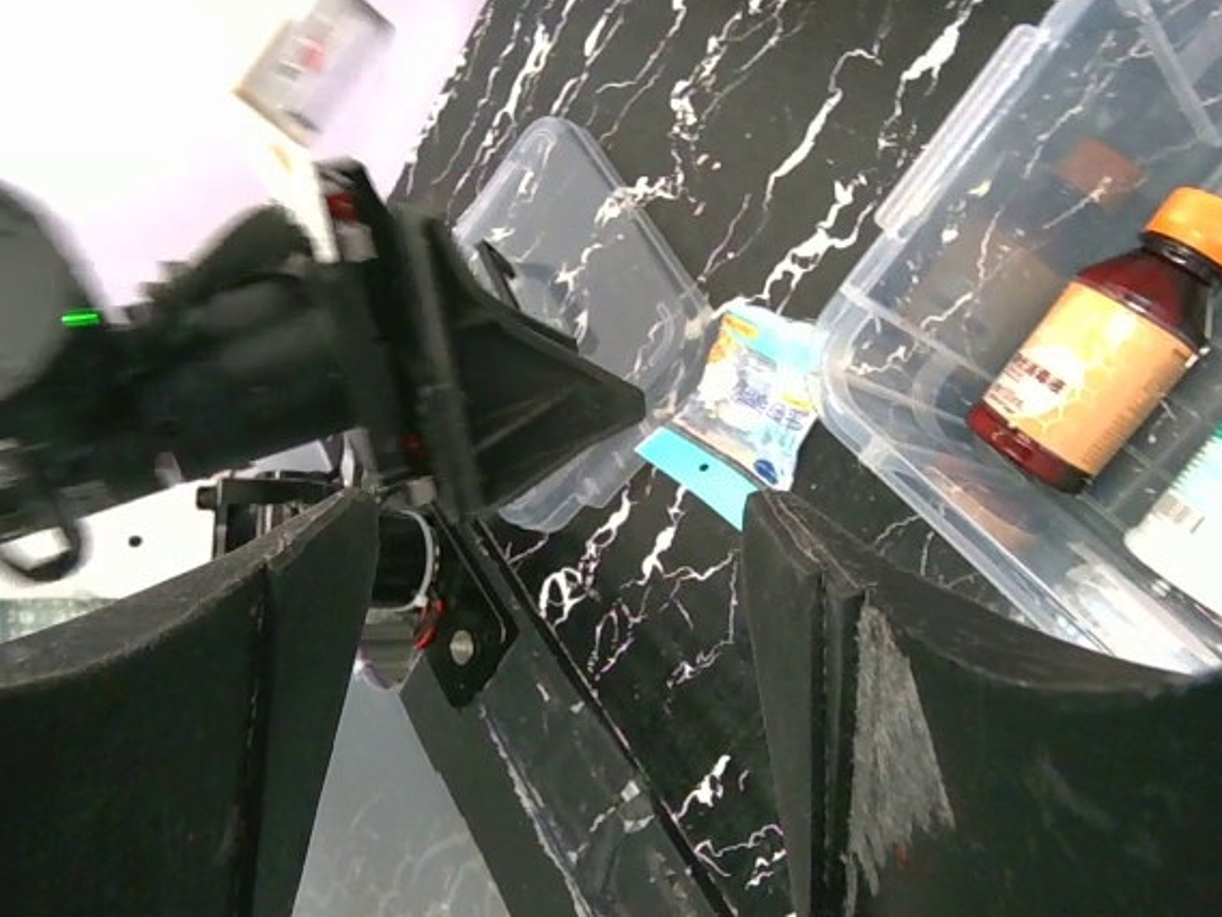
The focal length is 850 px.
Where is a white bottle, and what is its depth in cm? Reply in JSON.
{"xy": [1216, 539], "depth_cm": 23.0}
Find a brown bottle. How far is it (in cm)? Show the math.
Location: (1121, 336)
Edges: (1068, 289), (1180, 376)
Size in the image = √((1180 - 1068)² + (376 - 289)²) = 142 px
True size ≈ 4.2 cm
Depth = focal length · true size / size in the image = 850 · 4.2 / 142 = 25.1 cm
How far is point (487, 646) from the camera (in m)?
0.499
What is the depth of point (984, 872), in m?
0.065
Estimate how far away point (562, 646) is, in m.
0.463
